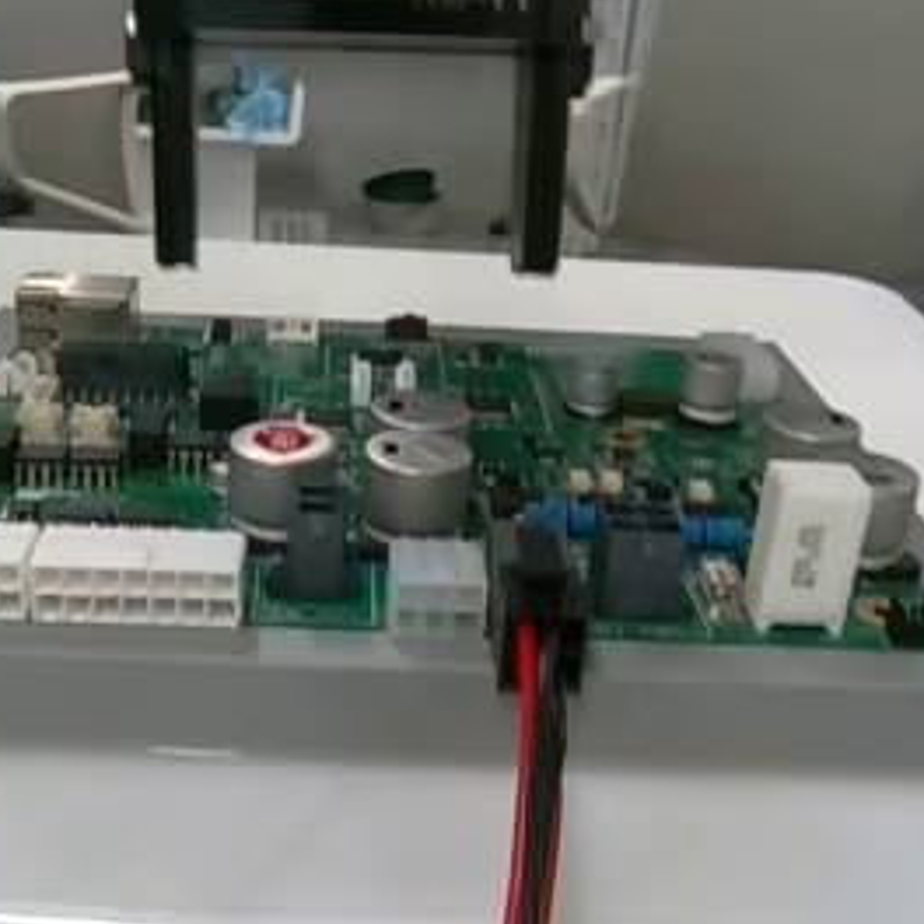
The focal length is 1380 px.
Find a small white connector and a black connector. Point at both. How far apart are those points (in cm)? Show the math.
Small white connector: pixel (425, 586), depth ≈ 20.7 cm
Black connector: pixel (540, 579), depth ≈ 20.1 cm
Difference across the image ≈ 1.7 cm
Depth difference = 20.7 - 20.1 = 0.6 cm
Straight-line distance = √(difference across the image² + depth difference²) = √(1.7² + 0.6²) = 1.8 cm
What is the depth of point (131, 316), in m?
0.320
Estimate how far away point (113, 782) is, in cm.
22.0
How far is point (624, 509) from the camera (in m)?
0.231
